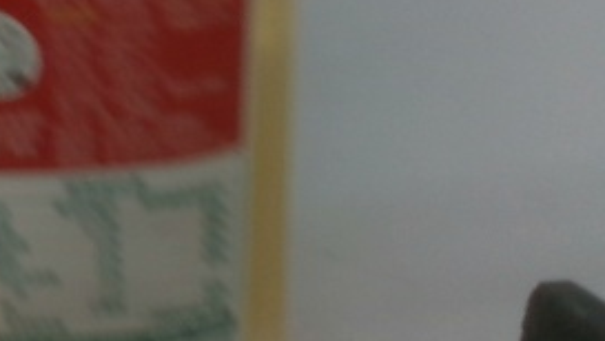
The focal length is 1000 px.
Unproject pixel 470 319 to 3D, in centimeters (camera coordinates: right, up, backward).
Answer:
(3.9, -3.4, -24.3)

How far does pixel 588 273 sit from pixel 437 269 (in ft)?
0.119

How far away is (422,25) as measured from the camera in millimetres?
349

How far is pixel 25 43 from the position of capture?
120 millimetres

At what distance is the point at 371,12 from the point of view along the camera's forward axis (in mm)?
356

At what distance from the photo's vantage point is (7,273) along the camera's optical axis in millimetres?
144

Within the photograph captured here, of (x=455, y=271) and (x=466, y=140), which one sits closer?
(x=455, y=271)

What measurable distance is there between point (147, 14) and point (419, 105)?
197 millimetres

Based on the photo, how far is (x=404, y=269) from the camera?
0.834ft

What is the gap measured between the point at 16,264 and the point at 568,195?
6.99 inches

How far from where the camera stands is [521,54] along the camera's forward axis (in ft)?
1.106

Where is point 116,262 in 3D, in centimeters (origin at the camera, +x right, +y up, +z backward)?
(-2.7, -1.3, -14.5)

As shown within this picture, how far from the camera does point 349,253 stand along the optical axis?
257 mm

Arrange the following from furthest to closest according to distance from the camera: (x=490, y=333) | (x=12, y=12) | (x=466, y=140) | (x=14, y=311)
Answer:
(x=466, y=140) → (x=490, y=333) → (x=14, y=311) → (x=12, y=12)

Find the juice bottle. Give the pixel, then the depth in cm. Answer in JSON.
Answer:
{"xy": [91, 111], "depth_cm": 12.7}

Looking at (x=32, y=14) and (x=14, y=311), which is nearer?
(x=32, y=14)

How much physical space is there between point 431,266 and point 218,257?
0.371 ft

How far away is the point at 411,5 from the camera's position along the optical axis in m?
0.360
